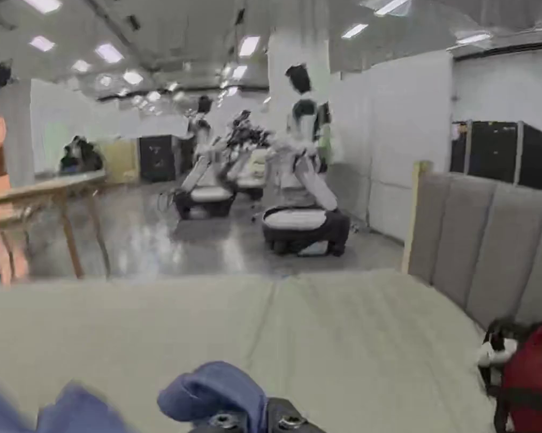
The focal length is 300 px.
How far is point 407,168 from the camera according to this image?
258.3 cm

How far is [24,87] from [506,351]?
26.147 feet

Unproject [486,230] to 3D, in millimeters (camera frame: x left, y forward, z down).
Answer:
(-504, 602, 10)

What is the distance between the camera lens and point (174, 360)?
50.4 centimetres

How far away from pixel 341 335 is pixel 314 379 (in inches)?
5.92

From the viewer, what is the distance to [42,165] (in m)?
5.526

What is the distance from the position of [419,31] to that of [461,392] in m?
9.220

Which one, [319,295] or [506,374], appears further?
[319,295]

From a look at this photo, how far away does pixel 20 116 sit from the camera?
500.6cm

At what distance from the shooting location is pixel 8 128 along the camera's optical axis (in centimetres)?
500.8

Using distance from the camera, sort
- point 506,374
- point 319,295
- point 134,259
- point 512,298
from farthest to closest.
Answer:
point 134,259
point 319,295
point 512,298
point 506,374

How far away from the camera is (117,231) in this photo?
3410 millimetres

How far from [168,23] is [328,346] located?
8.740m

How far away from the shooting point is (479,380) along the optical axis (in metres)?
0.423

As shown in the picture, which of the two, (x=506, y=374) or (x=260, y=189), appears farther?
(x=260, y=189)

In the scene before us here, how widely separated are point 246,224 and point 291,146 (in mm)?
1490

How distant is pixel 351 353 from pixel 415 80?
8.470ft

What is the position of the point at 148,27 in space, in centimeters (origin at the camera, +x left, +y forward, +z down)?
(310.2, 680.0, -519.1)

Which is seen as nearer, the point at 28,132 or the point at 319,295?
the point at 319,295

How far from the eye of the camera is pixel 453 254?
28.41 inches

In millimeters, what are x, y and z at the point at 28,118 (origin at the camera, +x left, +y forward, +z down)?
(5117, 5054, -2401)

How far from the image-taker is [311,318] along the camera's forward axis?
66.6 cm

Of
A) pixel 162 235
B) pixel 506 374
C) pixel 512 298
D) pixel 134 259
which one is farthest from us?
pixel 162 235
